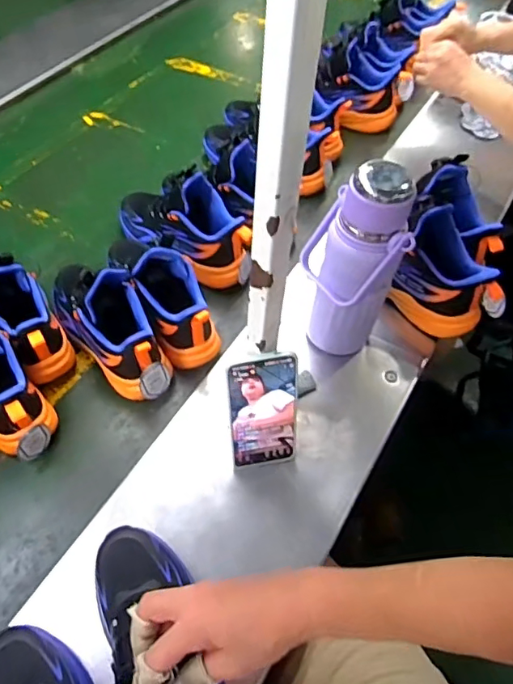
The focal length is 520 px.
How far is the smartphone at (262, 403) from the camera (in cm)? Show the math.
Edge pixels: (261, 357), (268, 462)
Real span parallel to the image plane: about 11.6 cm
Apparent span = sqrt((268 - 261)^2 + (462 - 357)^2) = 105 px
Distance from the camera = focal length * real span / apparent span = 520 * 11.6 / 105 = 57.4 cm
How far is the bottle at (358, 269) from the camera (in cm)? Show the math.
Edge pixels: (399, 163), (312, 346)
Real span parallel to the image plane: about 24.4 cm
Apparent span = sqrt((399 - 312)^2 + (346 - 163)^2) = 203 px
Distance from the camera = focal length * real span / apparent span = 520 * 24.4 / 203 = 62.5 cm
